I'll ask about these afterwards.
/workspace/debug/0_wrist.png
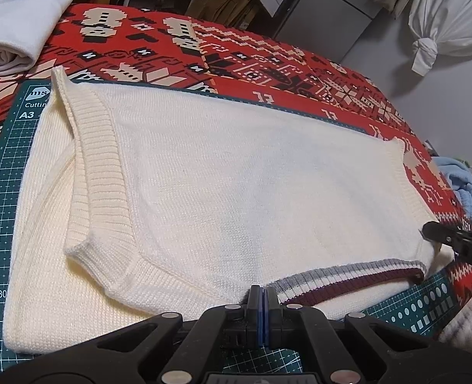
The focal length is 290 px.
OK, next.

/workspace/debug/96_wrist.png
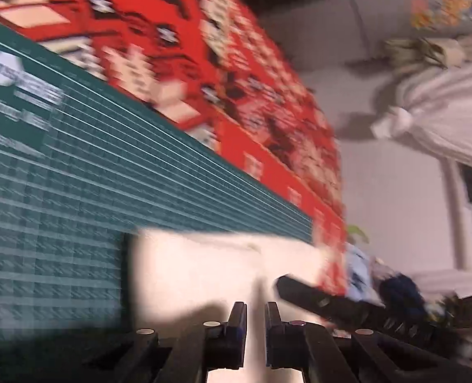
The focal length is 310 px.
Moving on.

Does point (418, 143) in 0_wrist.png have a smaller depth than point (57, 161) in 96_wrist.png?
No
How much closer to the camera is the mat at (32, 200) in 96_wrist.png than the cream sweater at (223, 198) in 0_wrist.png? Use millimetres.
79
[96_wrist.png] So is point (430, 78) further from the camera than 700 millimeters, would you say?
Yes
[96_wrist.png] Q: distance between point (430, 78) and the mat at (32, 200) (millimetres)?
1792
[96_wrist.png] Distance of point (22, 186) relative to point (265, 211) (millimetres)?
246
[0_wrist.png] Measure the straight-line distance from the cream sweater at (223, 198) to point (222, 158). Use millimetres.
36
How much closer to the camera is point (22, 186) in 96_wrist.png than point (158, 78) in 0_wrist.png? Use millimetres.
171
